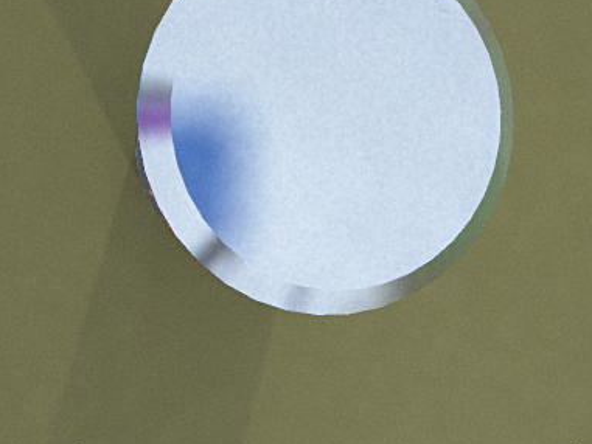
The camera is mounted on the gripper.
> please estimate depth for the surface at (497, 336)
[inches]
It's about 10.0 in away.
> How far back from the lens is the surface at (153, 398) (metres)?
The surface at (153, 398) sits about 0.233 m away.
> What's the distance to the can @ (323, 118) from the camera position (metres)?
I'd estimate 0.102 m.
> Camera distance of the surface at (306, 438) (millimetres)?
The surface at (306, 438) sits about 243 mm away.
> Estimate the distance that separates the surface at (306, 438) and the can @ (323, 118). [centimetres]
Roughly 16.3 cm.
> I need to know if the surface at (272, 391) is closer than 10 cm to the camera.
no
